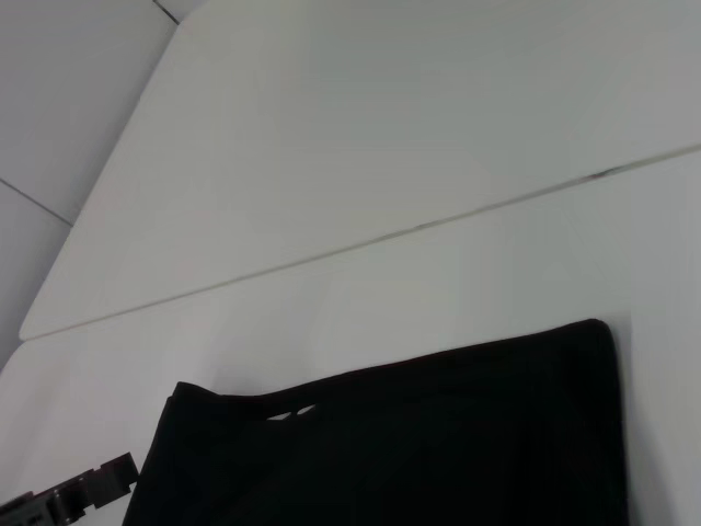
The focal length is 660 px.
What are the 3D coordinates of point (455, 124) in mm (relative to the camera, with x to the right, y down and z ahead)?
(66, -94, 445)

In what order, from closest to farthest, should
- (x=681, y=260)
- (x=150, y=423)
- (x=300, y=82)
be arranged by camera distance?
(x=681, y=260)
(x=150, y=423)
(x=300, y=82)

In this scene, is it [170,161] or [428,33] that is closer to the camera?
[428,33]

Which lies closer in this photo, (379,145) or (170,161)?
(379,145)

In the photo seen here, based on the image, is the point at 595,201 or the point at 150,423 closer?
the point at 595,201

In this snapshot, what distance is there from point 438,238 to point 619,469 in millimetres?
176

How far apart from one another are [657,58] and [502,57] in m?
0.115

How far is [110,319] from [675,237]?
51.5 centimetres

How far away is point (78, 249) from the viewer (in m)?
0.805

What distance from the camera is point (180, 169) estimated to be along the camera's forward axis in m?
0.732

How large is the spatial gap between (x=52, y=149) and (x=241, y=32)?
296 millimetres

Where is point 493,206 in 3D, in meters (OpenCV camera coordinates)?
(0.078, -0.033, 0.379)

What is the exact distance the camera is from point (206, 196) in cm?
64.5

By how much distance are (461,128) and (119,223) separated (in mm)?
471

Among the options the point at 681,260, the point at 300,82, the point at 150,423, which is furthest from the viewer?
the point at 300,82

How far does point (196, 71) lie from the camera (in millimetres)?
878

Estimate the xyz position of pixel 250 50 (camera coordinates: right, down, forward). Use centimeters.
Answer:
(-12.5, -25.2, 78.5)

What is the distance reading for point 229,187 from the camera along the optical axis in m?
0.622

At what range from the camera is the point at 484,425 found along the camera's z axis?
0.294m

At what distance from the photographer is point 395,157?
470mm

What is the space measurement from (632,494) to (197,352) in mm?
336

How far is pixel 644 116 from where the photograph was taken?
34.3cm

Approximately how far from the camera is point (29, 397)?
0.662m
